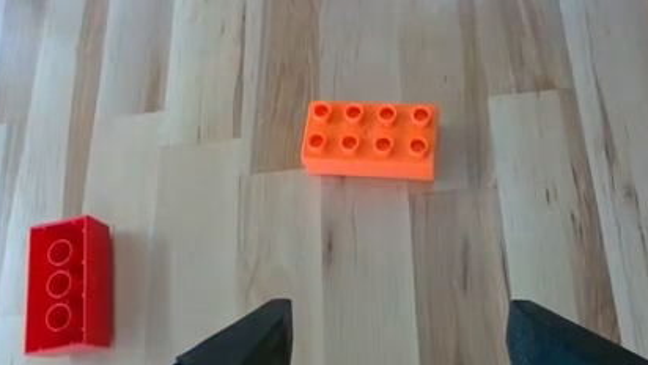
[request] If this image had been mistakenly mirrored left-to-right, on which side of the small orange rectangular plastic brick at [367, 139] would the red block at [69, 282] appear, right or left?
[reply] Right
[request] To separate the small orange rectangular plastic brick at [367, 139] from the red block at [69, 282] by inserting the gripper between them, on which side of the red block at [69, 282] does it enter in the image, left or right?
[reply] Right
